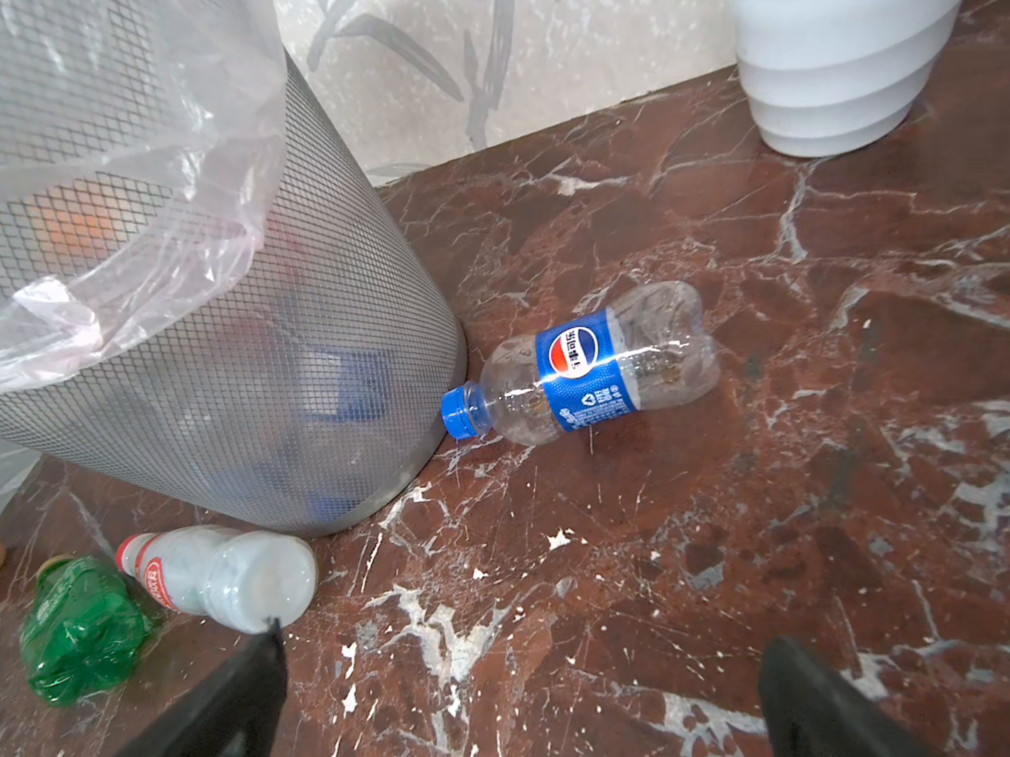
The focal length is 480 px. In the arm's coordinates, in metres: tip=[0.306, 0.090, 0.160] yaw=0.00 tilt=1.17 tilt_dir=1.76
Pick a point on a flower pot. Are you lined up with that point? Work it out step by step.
Flower pot: pixel (843, 28)
Spot straight below the gripper: (657, 722)
Error right in the image ≈ 0.165 m
Error up in the image ≈ 0.266 m
Image right, in the arm's axes = (cos(yaw), sin(yaw)) = (cos(0.00), sin(0.00)) = (1.000, 0.000)
Image up, in the arm's axes = (-sin(yaw), cos(yaw)) = (0.000, 1.000)
Move = error right × image right + error up × image up = 0.165 × (1.000, 0.000) + 0.266 × (0.000, 1.000) = (0.165, 0.266) m
Target = tip + move = (0.306, 0.090) + (0.165, 0.266) = (0.471, 0.356) m
Distance to move = √(0.165² + 0.266²) = 0.313 m
Lined up (within 0.02 m)? 0.313 ≥ 0.02, so no
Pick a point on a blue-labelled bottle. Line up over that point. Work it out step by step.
Blue-labelled bottle: pixel (626, 359)
Spot straight below the gripper: (657, 722)
Error right in the image ≈ 0.021 m (measured in the arm's xy plane; from this camera angle, the point appears left of the landing spot)
Error up in the image ≈ 0.138 m
Image right, in the arm's axes = (cos(yaw), sin(yaw)) = (cos(0.00), sin(0.00)) = (1.000, 0.000)
Image up, in the arm's axes = (-sin(yaw), cos(yaw)) = (0.000, 1.000)
Move = error right × image right + error up × image up = 0.021 × (1.000, 0.000) + 0.138 × (0.000, 1.000) = (0.021, 0.138) m
Target = tip + move = (0.306, 0.090) + (0.021, 0.138) = (0.327, 0.228) m
Distance to move = √(0.021² + 0.138²) = 0.140 m
Already lined up (within 0.02 m)? 0.140 ≥ 0.02, so no
